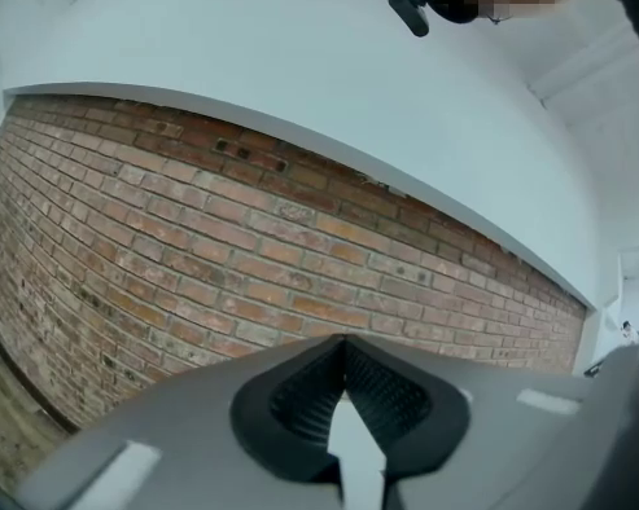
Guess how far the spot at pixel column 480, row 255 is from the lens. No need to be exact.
24 inches
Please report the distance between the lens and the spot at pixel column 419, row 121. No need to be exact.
17 inches
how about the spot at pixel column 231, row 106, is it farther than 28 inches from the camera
no
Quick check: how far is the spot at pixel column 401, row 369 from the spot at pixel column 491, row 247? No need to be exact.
35 inches
